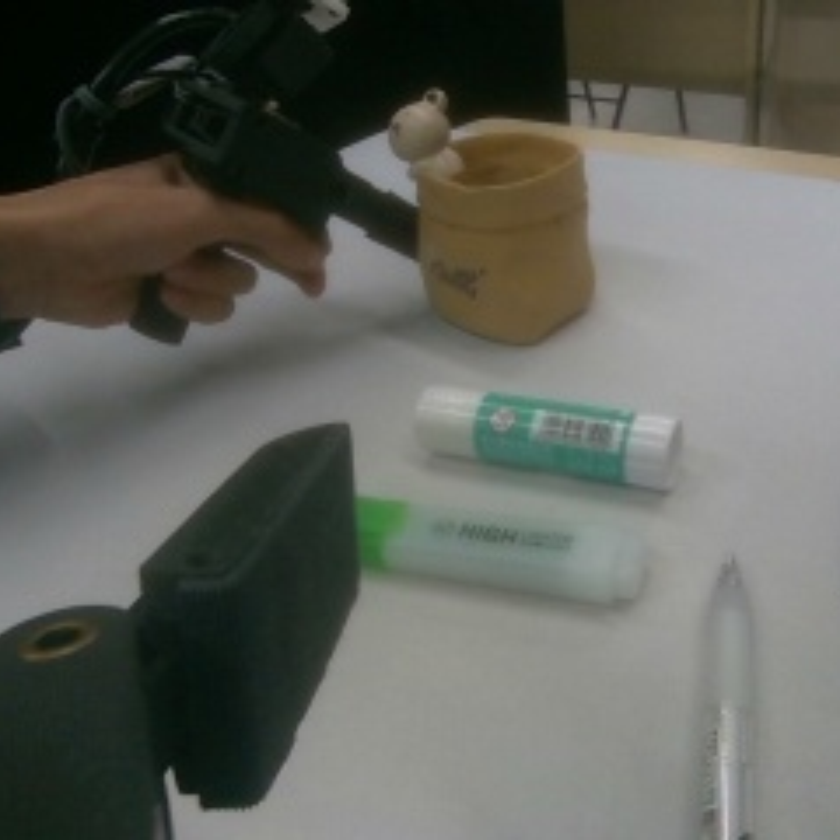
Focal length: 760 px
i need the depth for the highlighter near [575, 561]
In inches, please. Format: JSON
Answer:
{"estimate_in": 8.9}
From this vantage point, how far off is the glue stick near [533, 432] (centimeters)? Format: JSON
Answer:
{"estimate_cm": 26.7}
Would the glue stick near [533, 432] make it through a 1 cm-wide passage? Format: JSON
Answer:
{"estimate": false}
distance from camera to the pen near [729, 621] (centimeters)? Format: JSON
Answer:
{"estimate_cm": 20.8}
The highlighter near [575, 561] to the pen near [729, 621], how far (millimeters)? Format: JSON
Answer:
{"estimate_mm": 47}
